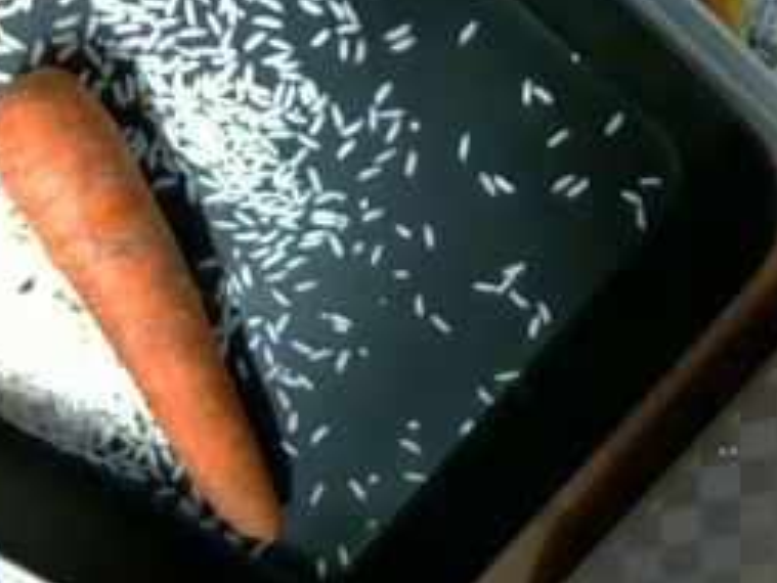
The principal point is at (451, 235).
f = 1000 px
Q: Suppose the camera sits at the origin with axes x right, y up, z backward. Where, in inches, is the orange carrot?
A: [-3.4, 0.7, -8.6]
